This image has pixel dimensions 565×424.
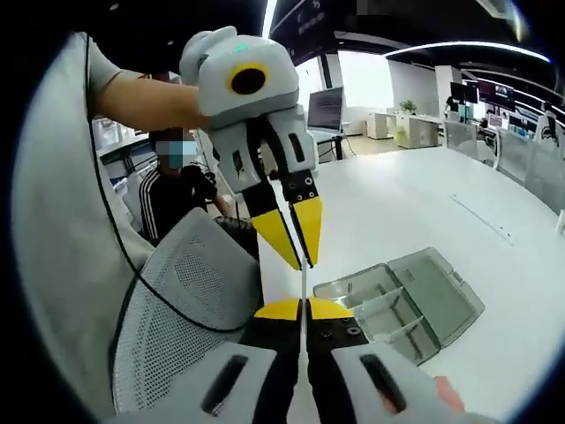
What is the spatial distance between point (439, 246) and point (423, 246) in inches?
1.55

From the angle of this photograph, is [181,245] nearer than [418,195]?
Yes

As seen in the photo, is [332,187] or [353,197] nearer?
[353,197]

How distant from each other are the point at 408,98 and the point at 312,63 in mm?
2860

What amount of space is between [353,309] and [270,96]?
9.34 inches

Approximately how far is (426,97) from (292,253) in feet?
20.74

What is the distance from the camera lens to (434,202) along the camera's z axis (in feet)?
1.40

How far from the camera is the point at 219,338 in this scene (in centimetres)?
19.5

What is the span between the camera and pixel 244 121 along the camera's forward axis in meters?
0.14

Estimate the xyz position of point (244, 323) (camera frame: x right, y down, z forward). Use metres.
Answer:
(-0.082, 0.172, 0.250)

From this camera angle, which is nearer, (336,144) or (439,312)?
(439,312)

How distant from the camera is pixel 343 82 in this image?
3641 mm

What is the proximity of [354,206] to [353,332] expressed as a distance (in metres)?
0.44

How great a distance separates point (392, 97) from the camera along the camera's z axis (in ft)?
12.49

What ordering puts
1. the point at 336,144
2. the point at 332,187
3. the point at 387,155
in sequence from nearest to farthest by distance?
the point at 332,187 → the point at 387,155 → the point at 336,144

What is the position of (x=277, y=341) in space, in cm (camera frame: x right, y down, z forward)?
(-0.8, 5.2, 6.3)

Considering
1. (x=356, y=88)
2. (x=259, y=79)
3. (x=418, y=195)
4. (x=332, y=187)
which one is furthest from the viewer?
(x=356, y=88)

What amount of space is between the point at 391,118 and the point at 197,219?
4.87m

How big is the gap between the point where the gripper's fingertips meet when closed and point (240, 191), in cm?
9.0

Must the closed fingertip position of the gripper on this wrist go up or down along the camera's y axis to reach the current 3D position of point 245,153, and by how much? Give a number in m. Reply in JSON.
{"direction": "up", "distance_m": 0.103}

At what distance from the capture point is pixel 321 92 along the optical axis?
33.53 inches

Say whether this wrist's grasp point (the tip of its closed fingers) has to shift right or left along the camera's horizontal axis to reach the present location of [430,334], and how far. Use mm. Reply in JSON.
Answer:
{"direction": "right", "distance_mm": 151}

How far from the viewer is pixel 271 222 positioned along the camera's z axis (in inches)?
5.11

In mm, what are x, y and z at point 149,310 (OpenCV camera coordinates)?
(-163, 106, 138)

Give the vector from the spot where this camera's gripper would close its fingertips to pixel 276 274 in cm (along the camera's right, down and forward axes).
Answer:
(-4.8, 5.6, 20.8)

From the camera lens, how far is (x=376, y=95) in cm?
381.1

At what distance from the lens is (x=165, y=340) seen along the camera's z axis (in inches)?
5.11
